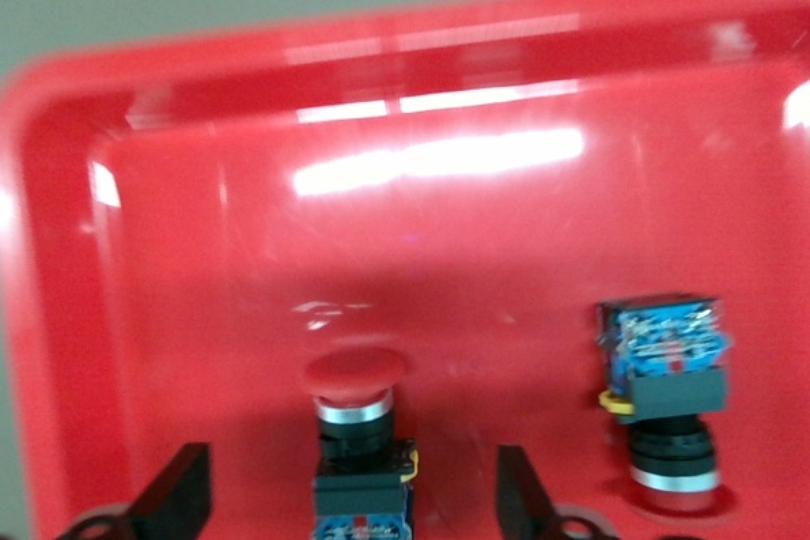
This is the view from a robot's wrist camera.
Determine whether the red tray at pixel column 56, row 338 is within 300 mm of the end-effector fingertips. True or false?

true

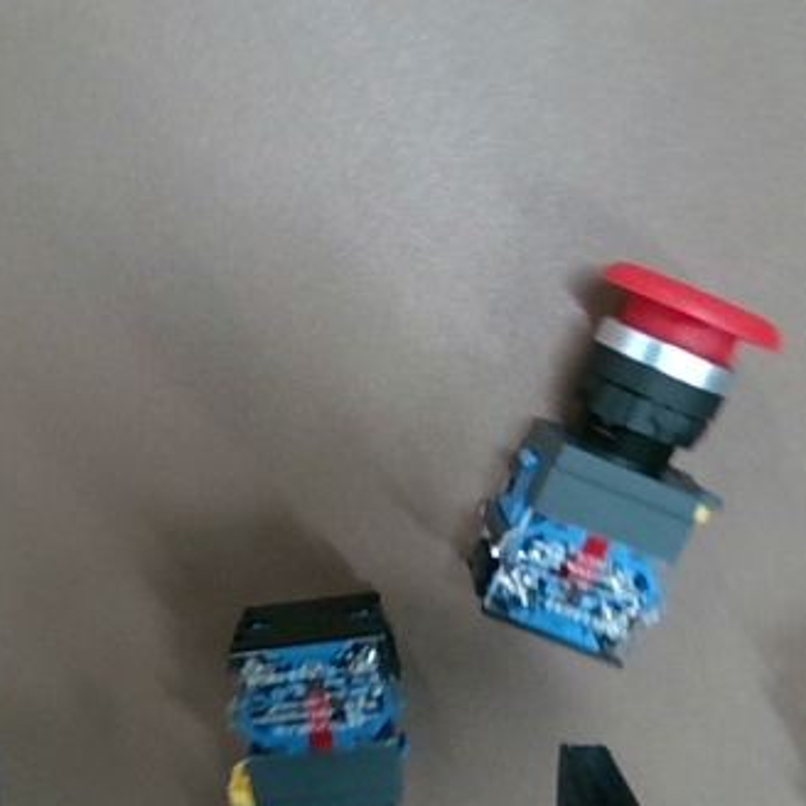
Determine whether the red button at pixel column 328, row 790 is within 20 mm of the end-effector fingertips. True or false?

false

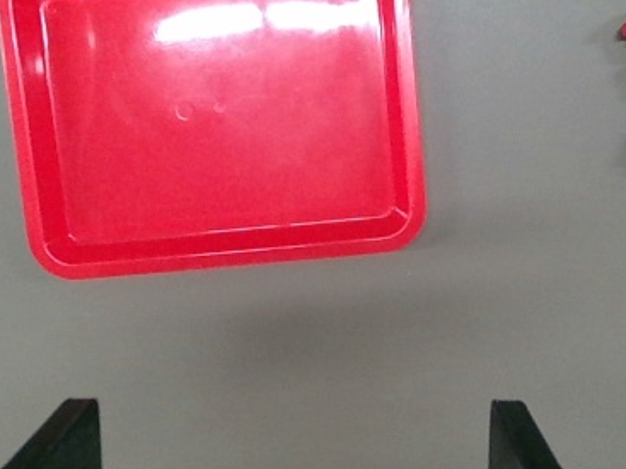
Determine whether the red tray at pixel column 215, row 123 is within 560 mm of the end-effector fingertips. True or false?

true

